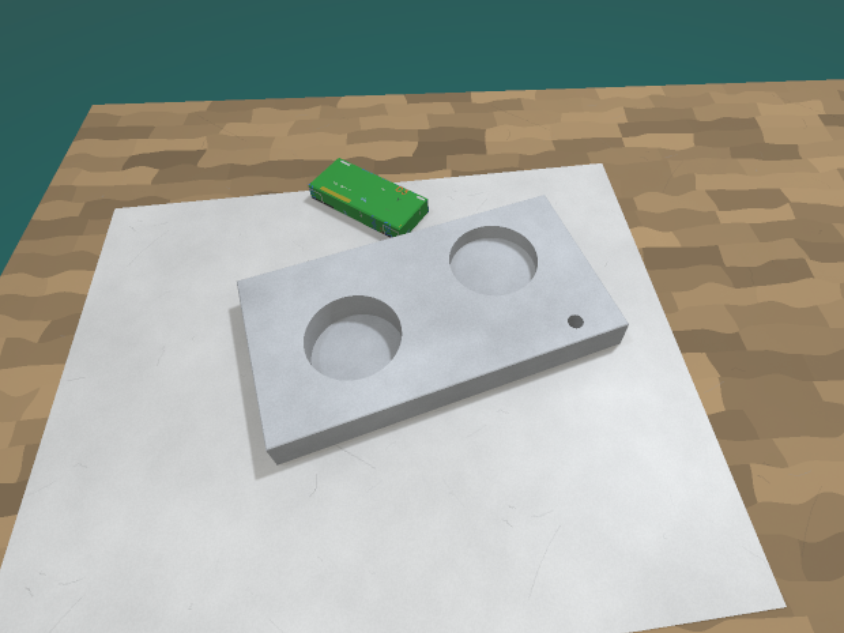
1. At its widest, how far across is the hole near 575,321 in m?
~0.007 metres.
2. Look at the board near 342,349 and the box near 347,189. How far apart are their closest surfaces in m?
~0.009 metres.
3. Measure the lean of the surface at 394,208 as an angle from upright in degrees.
~90 degrees.
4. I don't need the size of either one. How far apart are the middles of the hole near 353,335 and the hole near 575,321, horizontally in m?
~0.102 metres.
